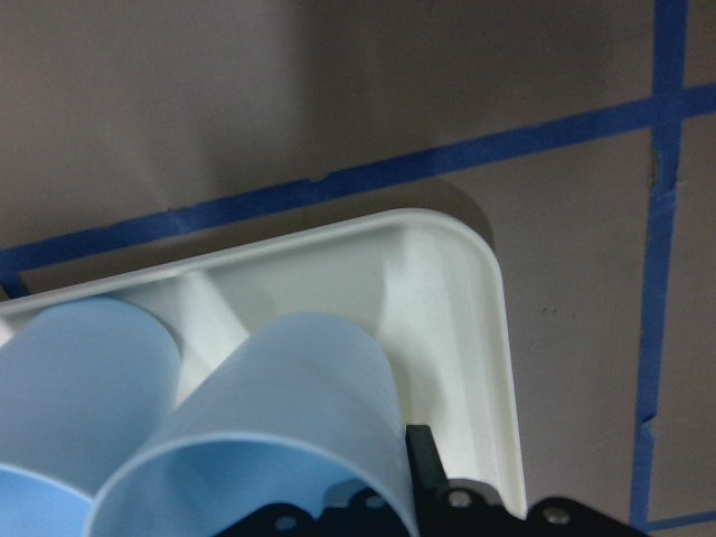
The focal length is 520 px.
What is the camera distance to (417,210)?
180 mm

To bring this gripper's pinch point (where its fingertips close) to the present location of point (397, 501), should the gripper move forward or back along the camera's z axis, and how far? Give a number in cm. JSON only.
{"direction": "back", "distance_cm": 5.0}

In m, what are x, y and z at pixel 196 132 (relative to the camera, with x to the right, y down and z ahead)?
(-0.054, -0.045, 0.169)

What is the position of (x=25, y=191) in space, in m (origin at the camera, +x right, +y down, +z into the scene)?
(-0.114, -0.027, 0.176)

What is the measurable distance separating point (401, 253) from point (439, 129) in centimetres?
4.6

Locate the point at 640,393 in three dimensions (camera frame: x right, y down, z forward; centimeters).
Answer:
(12.8, 5.6, 23.8)

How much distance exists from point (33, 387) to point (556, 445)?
0.223 m

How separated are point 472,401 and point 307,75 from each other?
0.153 metres

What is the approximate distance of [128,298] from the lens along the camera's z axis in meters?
0.194

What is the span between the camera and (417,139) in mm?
173

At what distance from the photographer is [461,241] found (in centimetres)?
18.7

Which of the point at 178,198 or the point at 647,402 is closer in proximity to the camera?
the point at 178,198

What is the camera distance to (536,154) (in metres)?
0.178

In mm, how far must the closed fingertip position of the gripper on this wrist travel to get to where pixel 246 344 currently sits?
61

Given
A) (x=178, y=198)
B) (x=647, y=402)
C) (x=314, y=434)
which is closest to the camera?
(x=314, y=434)

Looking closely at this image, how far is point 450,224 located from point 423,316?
0.042 meters

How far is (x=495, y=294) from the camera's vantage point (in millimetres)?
194

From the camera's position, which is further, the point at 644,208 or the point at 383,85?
the point at 644,208

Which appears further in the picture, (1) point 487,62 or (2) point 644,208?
(2) point 644,208

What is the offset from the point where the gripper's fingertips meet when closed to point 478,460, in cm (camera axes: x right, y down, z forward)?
(4.4, 3.4, 9.1)

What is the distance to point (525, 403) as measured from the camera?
0.237 meters

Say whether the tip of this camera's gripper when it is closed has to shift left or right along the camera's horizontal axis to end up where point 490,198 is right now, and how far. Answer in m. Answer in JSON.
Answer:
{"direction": "right", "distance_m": 0.034}

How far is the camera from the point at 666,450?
0.259 m

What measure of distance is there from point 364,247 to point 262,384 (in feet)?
0.238

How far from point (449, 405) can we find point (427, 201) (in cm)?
9.8

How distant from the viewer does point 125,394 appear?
159mm

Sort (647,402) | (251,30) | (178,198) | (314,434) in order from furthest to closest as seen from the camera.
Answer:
(647,402)
(178,198)
(251,30)
(314,434)
